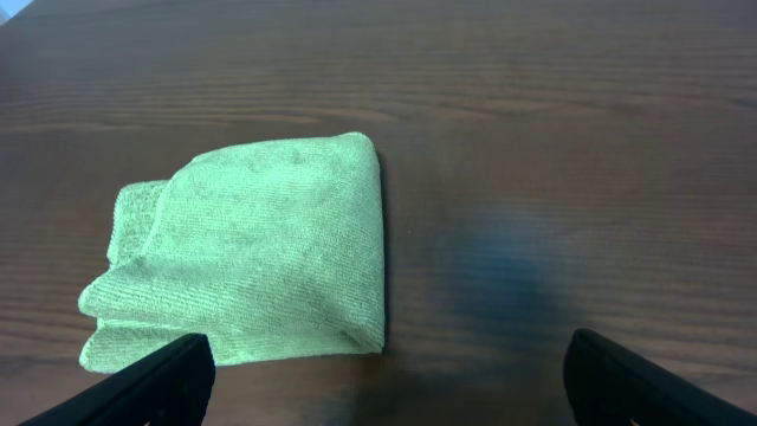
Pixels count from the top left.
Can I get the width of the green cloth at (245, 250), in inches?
The green cloth at (245, 250): about 5.8in.
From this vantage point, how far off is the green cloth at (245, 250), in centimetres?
The depth is 19.2cm.
